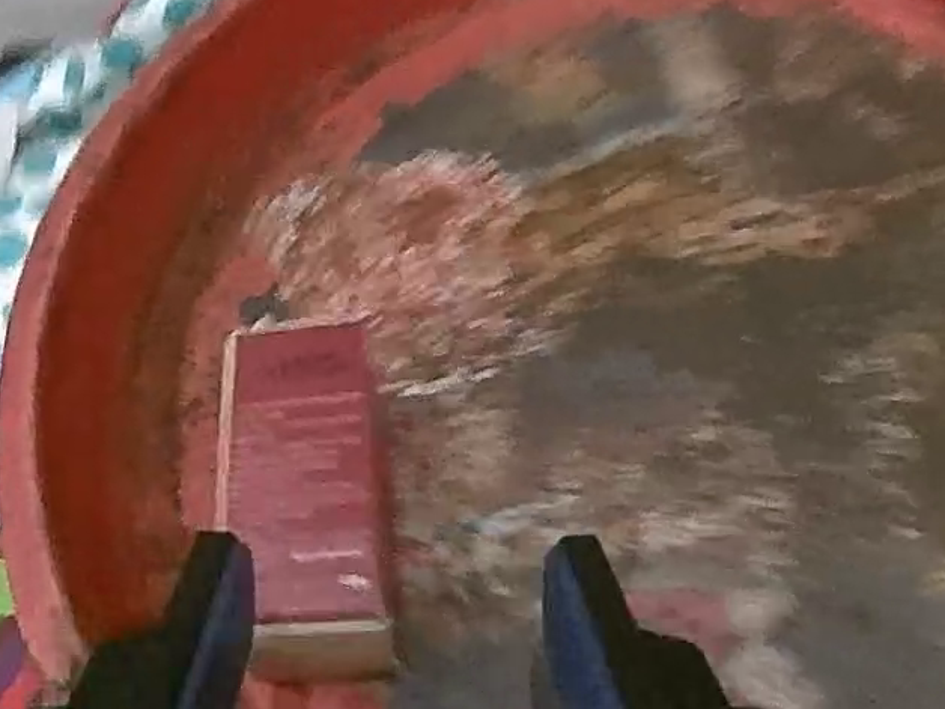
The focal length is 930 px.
The length of the dark red rectangular cardboard box is about 6.7 cm.
The width of the dark red rectangular cardboard box is 3.1 cm.
